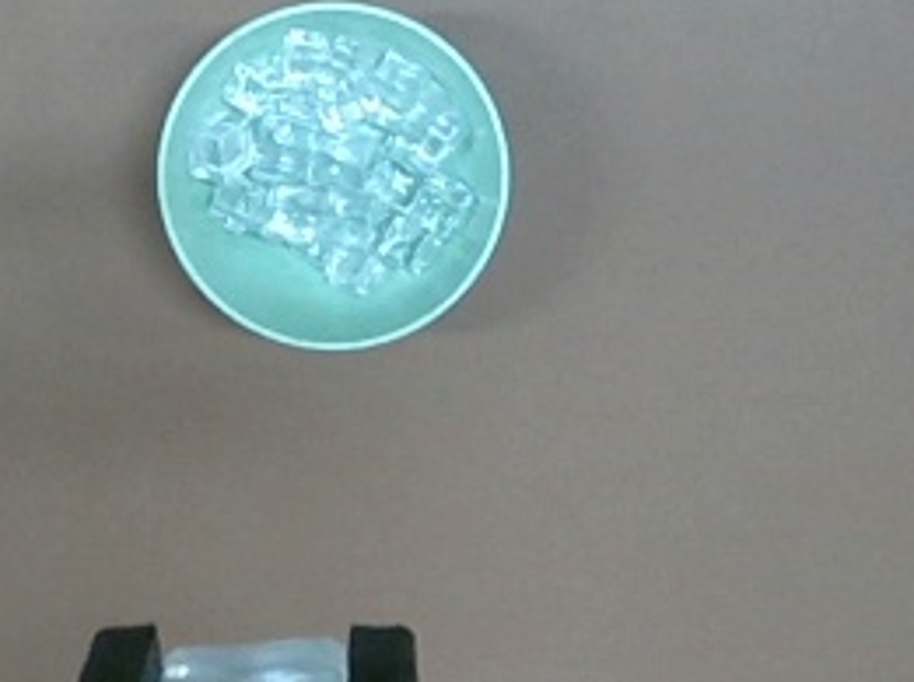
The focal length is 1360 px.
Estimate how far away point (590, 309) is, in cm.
57.7
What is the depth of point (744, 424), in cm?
58.4
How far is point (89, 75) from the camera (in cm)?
56.5
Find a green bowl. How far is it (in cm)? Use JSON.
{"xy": [257, 281], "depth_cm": 54.9}
